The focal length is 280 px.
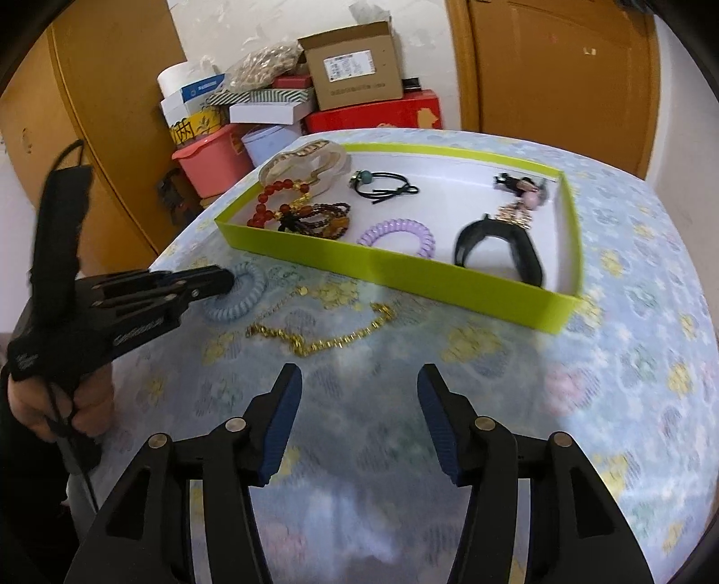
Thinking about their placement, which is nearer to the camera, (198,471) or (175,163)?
(198,471)

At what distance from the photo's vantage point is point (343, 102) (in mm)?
651

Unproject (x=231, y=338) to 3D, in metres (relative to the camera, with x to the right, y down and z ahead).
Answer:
(-0.086, 0.025, 0.173)

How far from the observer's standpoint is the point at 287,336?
0.536 ft

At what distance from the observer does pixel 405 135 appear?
0.340 metres

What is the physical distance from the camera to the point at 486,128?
732 mm

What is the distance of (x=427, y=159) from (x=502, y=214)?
95 mm

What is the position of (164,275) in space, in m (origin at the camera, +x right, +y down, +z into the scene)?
(-0.146, -0.019, 0.171)

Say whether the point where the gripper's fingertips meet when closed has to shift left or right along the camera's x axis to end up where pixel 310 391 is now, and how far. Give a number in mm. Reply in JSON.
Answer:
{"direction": "left", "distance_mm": 26}

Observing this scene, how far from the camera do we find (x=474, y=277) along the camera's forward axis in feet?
0.418

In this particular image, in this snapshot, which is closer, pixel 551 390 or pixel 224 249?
pixel 551 390

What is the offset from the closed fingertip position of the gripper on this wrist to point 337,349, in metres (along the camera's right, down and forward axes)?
(-0.012, -0.010, 0.023)

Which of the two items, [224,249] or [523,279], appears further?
[224,249]

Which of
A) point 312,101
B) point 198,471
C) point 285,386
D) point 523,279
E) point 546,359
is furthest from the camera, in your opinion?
point 312,101

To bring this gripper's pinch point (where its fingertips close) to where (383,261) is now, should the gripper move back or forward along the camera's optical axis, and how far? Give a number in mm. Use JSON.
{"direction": "forward", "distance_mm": 24}

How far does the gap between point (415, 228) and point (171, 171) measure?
2.975 ft

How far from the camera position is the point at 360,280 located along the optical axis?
0.181 m

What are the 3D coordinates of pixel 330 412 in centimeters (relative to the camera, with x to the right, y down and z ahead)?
(-1.4, 5.6, 13.0)

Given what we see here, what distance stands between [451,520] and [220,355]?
0.165 m

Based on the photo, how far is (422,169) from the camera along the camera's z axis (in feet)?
0.811

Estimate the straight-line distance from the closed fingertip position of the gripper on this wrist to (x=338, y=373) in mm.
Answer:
18

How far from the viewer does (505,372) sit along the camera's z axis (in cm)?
12.3

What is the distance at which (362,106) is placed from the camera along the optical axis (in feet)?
2.112

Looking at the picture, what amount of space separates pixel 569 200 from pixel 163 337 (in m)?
0.339

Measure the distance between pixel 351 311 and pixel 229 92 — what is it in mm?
801

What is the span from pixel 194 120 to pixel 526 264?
927 mm

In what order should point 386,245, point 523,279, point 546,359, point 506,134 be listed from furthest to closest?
point 506,134
point 386,245
point 523,279
point 546,359
